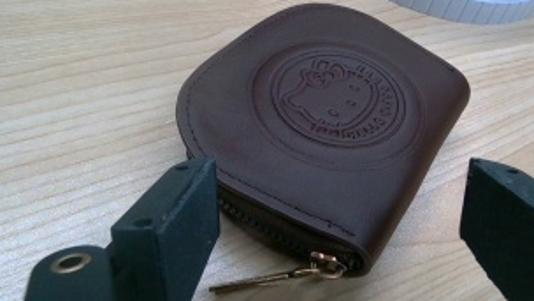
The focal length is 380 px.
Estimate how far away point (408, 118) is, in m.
0.139
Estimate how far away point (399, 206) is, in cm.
12.1
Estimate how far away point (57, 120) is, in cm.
14.3
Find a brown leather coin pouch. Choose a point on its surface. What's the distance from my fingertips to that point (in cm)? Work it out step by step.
Where the fingertips would meet: at (336, 185), depth ≈ 11.4 cm
Brown leather coin pouch: at (324, 102), depth ≈ 13.6 cm
Forward = object depth − fingertip depth = 13.6 − 11.4 = 2.2 cm
Right of the fingertips ≈ -0.3 cm
Down from the fingertips ≈ -2.8 cm
Straight-line distance = √(forward² + right² + down²) = √(2.2² + (-0.3)² + (-2.8)²) = 3.6 cm
